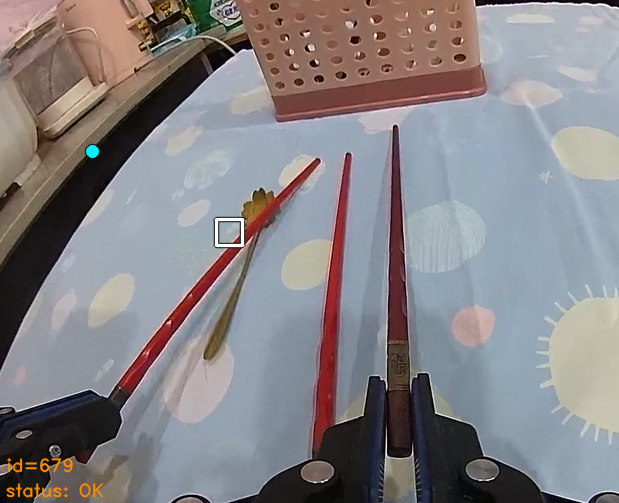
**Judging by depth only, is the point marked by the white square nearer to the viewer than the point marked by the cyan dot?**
yes

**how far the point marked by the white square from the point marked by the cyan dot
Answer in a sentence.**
That's roughly 15.2 inches.

